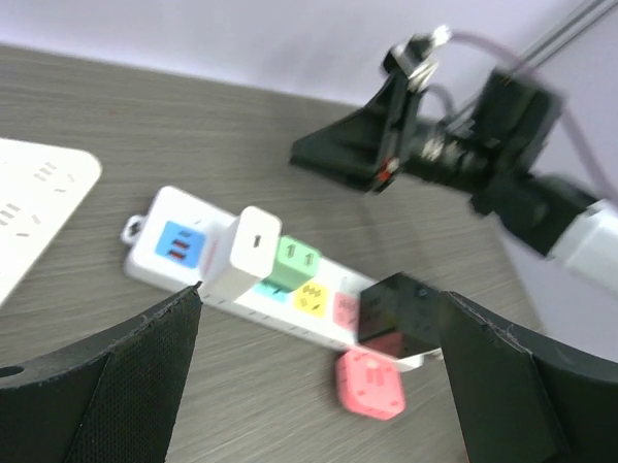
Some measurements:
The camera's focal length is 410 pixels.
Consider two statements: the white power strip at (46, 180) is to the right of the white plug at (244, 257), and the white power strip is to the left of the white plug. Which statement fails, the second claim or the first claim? the first claim
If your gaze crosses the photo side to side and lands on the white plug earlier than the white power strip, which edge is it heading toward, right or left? left
